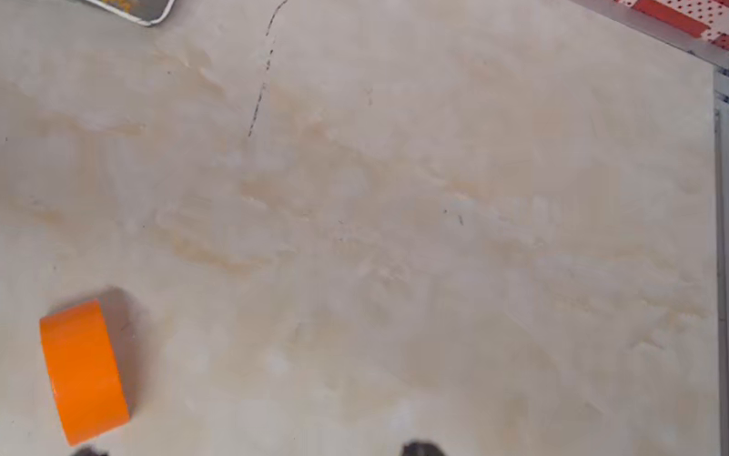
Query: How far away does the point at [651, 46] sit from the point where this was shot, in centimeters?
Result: ~57.1 centimeters
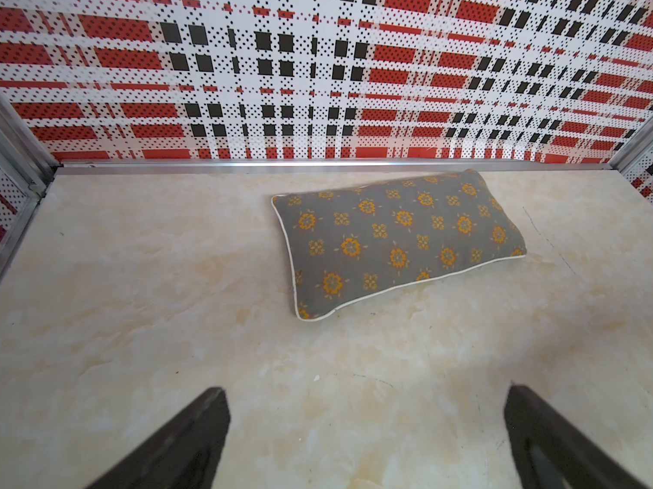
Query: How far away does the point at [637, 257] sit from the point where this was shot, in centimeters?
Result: ~47.1 centimeters
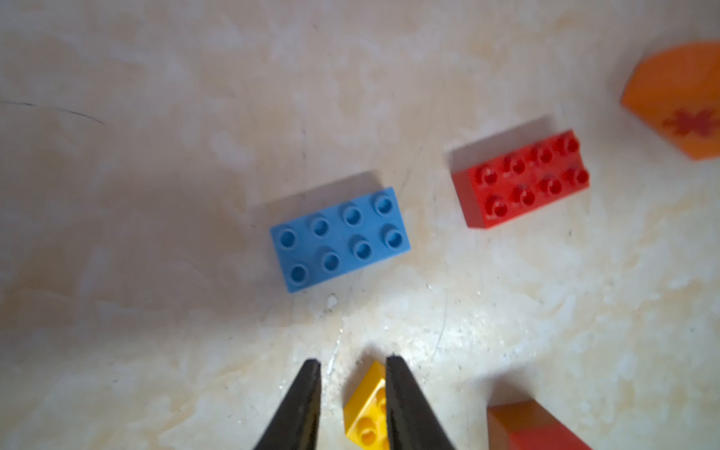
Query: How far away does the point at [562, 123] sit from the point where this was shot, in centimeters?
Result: ~17.1 centimeters
